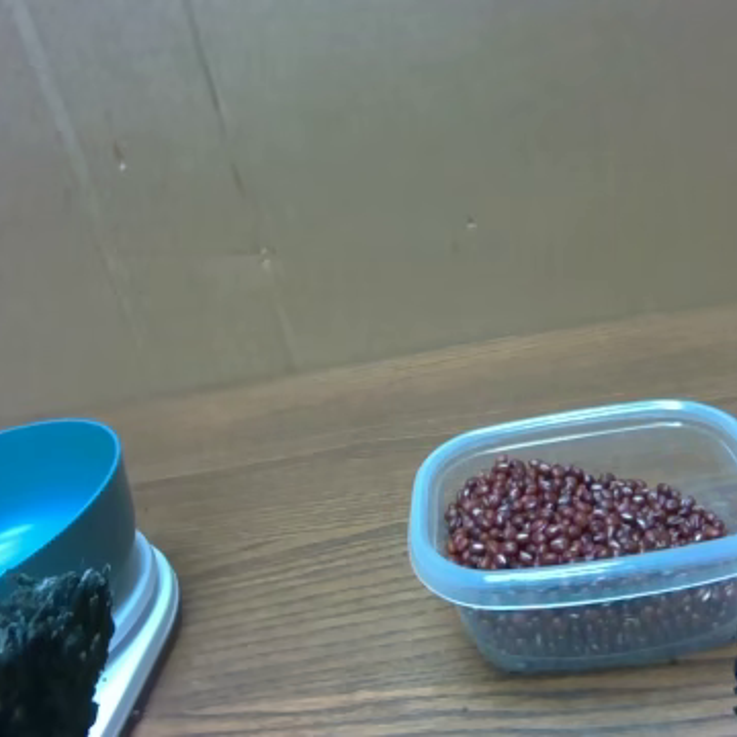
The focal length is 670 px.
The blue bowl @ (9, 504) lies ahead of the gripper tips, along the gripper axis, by 10 inches.
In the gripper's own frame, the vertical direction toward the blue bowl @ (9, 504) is down.
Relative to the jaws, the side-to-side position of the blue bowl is 10 inches left.
